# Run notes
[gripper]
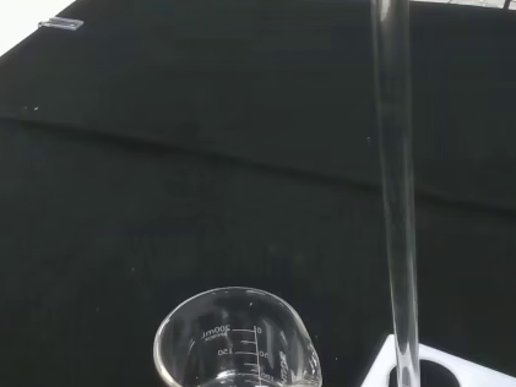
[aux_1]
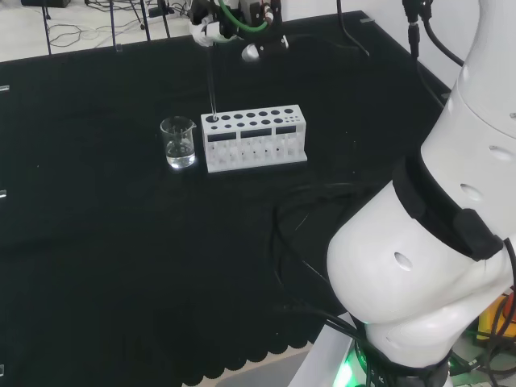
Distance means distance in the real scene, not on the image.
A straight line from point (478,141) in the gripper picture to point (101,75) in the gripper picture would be 35.5 cm long.
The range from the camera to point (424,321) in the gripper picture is 45.7 cm.
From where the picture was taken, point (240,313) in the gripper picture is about 35.6 cm away.
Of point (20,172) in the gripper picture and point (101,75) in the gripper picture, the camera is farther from point (101,75) in the gripper picture.
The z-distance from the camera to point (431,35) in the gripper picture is 75.2 cm.
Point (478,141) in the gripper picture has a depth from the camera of 60.4 cm.
